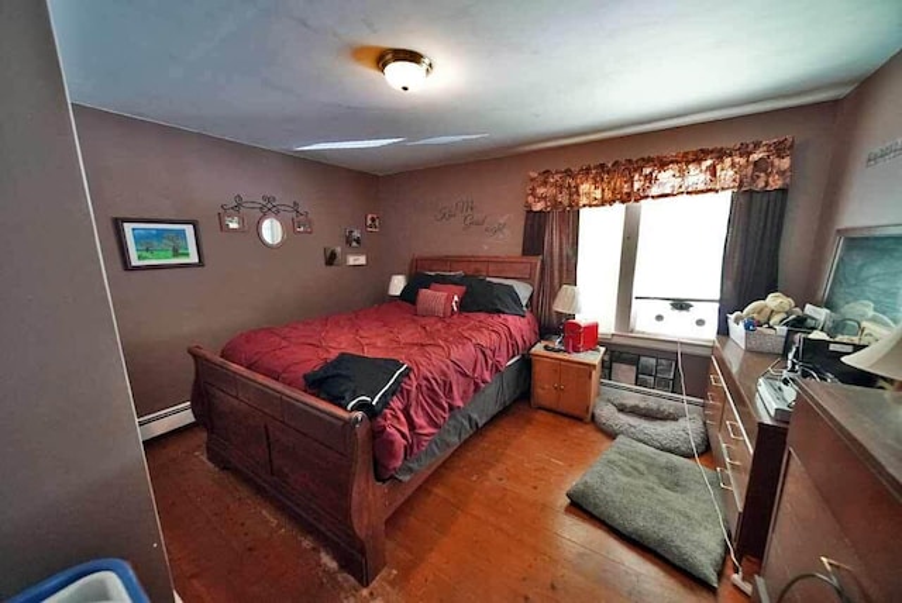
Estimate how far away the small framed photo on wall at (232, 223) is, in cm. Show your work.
Edges: (219, 221), (246, 221)
Actual span: about 22.6 cm
Apparent span = 246 - 219 = 27 px
Focal length: about 320 px
Distance from the camera = focal length * actual span / apparent span = 320 * 22.6 / 27 = 267.9 cm
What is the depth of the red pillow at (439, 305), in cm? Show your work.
Edges: (415, 302), (457, 305)
Actual span: about 38.0 cm
Apparent span = sqrt((457 - 415)^2 + (305 - 302)^2) = 42 px
Distance from the camera = focal length * actual span / apparent span = 320 * 38.0 / 42 = 289.5 cm
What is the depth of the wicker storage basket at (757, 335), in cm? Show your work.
Edges: (728, 330), (784, 343)
Actual span: about 33.1 cm
Apparent span = sqrt((784 - 728)^2 + (343 - 330)^2) = 57 px
Distance from the camera = focal length * actual span / apparent span = 320 * 33.1 / 57 = 185.8 cm
